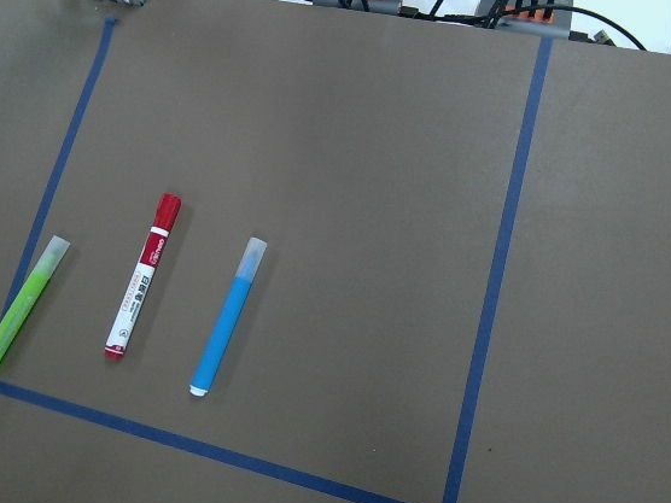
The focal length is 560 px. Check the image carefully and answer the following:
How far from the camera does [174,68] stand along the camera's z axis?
518 mm

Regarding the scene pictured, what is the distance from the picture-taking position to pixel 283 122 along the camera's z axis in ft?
1.61

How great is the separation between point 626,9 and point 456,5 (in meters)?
0.18

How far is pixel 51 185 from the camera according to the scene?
1.660ft

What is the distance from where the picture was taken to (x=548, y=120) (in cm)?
46.3

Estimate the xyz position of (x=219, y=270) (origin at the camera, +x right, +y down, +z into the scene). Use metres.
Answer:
(-0.098, 0.016, 0.468)

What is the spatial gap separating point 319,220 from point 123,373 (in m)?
0.20

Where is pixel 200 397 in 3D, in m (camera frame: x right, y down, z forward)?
(-0.108, 0.117, 0.445)

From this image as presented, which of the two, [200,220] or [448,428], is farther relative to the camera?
[200,220]

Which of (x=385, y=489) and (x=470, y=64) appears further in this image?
(x=470, y=64)

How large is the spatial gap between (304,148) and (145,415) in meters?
0.26

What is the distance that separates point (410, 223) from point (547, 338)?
0.14m

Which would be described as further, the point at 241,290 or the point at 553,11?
the point at 553,11

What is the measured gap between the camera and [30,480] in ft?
1.46

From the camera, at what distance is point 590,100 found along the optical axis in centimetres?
46.2

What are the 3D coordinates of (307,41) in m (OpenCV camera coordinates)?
(-0.026, -0.192, 0.507)

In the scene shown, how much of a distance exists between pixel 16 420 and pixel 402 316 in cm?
33.1

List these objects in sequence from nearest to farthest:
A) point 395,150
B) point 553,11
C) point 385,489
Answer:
point 385,489 < point 395,150 < point 553,11

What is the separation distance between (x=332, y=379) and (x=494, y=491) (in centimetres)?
14.1

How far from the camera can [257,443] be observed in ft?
1.42

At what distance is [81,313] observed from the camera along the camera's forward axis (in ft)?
1.55

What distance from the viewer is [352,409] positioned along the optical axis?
0.43 meters

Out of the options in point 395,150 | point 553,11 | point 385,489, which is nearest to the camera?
point 385,489
